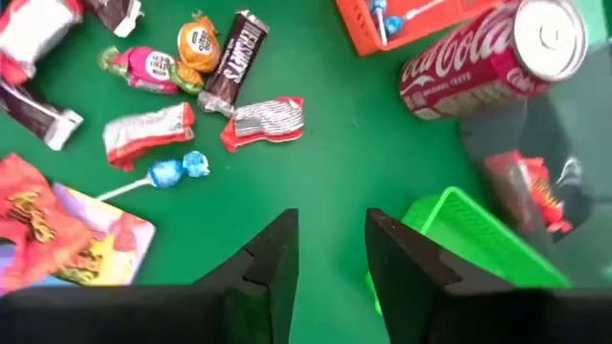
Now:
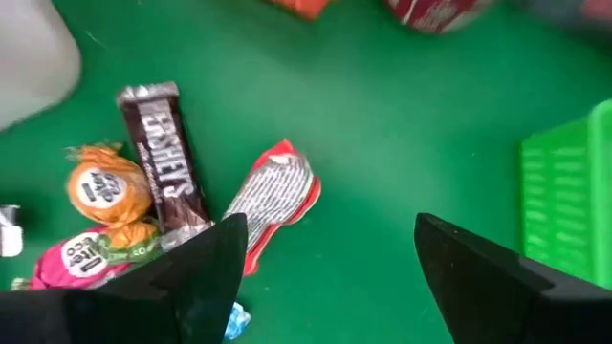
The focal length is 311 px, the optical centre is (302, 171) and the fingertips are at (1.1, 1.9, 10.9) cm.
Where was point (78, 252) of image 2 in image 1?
[158, 61]
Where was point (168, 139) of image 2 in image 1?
[246, 49]
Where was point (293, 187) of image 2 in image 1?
[289, 121]
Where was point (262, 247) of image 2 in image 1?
[247, 141]
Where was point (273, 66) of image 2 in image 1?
[322, 63]
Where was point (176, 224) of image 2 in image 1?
[215, 91]
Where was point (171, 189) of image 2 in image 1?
[229, 72]
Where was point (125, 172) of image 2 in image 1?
[214, 45]
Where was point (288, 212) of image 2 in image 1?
[276, 131]
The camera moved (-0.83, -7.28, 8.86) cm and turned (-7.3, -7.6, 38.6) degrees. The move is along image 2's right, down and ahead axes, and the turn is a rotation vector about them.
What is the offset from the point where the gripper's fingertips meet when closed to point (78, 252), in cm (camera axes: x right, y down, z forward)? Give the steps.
Same point in image 1: (158, 61)
Lens distortion: small
Corrected for the turn = (158, 61) rotated by (7.3, 7.6, -38.6) degrees = (152, 126)
Parallax in y = 126 − 252 = -126 px
Pixels from centre = 126 − 171 = -45 px
Depth = (focal length × move down − pixels from centre × move ahead) ÷ parallax = (311 × (-7.28) − (-45) × 8.86) ÷ (-126) = (-2264.08 − (-398.7)) ÷ (-126) = -1865.38 ÷ (-126) = 14.8 cm
Right of the camera = (x − centre x) × depth ÷ focal length = (78 − 302) × 14.8 ÷ 311 = -10.7 cm
Down from the camera = (y − centre y) × depth ÷ focal length = (252 − 171) × 14.8 ÷ 311 = 3.9 cm
Offset = (right, down, depth) − fingertips = (-10.7, 3.9, 14.8) − (1.1, 1.9, 10.9) = (-11.8, 2.0, 3.9) cm
Would the fingertips close on that exact spot? no
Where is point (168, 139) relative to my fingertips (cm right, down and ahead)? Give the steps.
Same point in image 1: (246, 49)
Lens distortion: small
Corrected for the turn = (246, 49) rotated by (7.3, 7.6, -38.6) degrees = (206, 59)
Parallax in y = 59 − 139 = -80 px
Pixels from centre = 59 − 171 = -112 px
Depth = (focal length × move down − pixels from centre × move ahead) ÷ parallax = (311 × (-7.28) − (-112) × 8.86) ÷ (-80) = (-2264.08 − (-992.32)) ÷ (-80) = -1271.76 ÷ (-80) = 15.9 cm
Right of the camera = (x − centre x) × depth ÷ focal length = (168 − 302) × 15.9 ÷ 311 = -6.9 cm
Down from the camera = (y − centre y) × depth ÷ focal length = (139 − 171) × 15.9 ÷ 311 = -1.6 cm
Offset = (right, down, depth) − fingertips = (-6.9, -1.6, 15.9) − (1.1, 1.9, 10.9) = (-8.0, -3.5, 5.0) cm
Would the fingertips close on that exact spot? no
